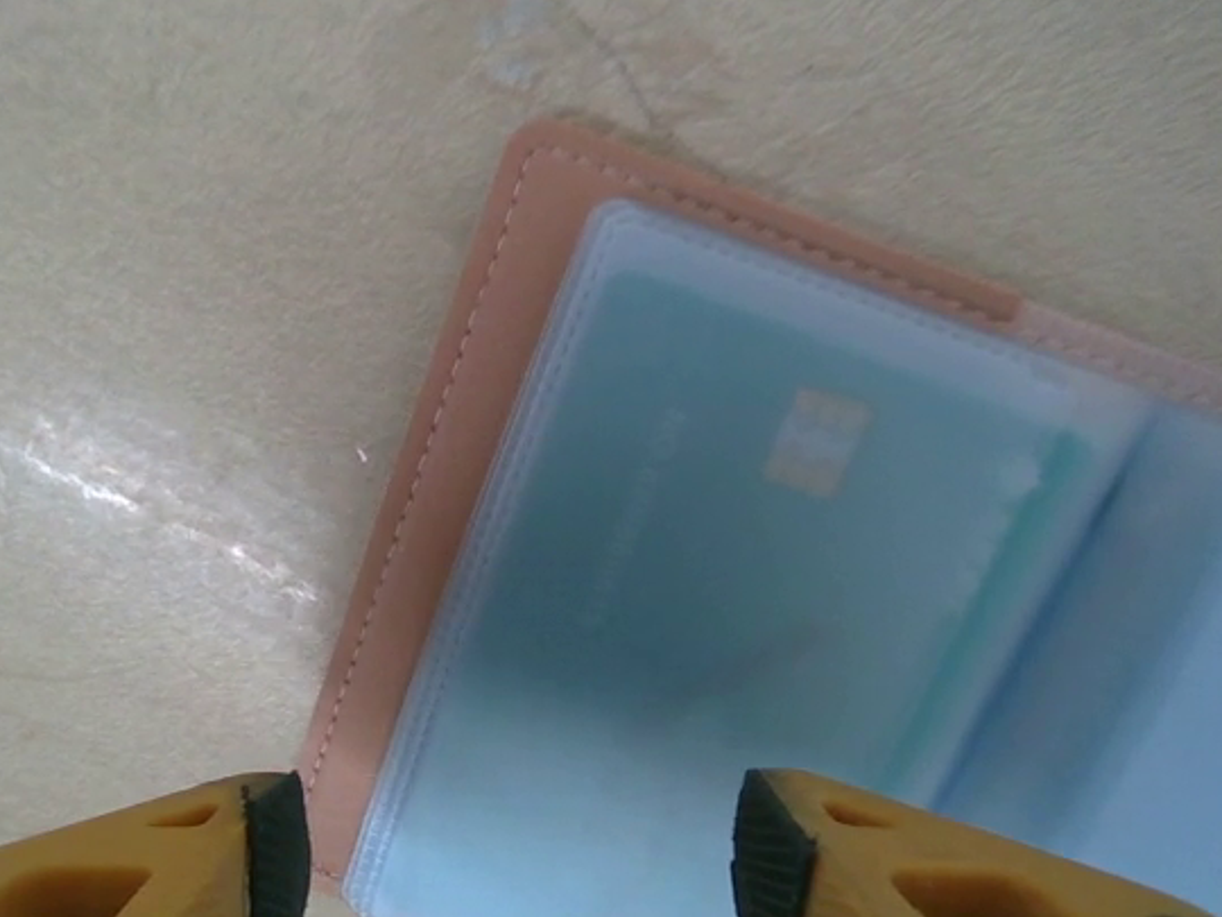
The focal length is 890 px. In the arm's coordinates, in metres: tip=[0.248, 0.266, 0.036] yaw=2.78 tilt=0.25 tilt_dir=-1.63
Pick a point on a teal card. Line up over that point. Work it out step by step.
Teal card: at (747, 567)
Spot straight below the gripper: (533, 728)
Offset right in the picture ≈ 0.025 m
Offset up in the picture ≈ 0.022 m
Picture right, in the arm's axes = (cos(yaw), sin(yaw)) = (cos(2.78), sin(2.78)) = (-0.935, 0.354)
Picture up, in the arm's axes = (-sin(yaw), cos(yaw)) = (-0.354, -0.935)
Move = offset right * picture right + offset up * picture up = 0.025 * (-0.935, 0.354) + 0.022 * (-0.354, -0.935) = (-0.031, -0.012) m
New position = tip + move = (0.248, 0.266) + (-0.031, -0.012) = (0.217, 0.254) m
Distance to move = sqrt((-0.031)^2 + (-0.012)^2) = 0.033 m
Lined up to begin with (within 0.02 m)? 0.033 >= 0.02, so no
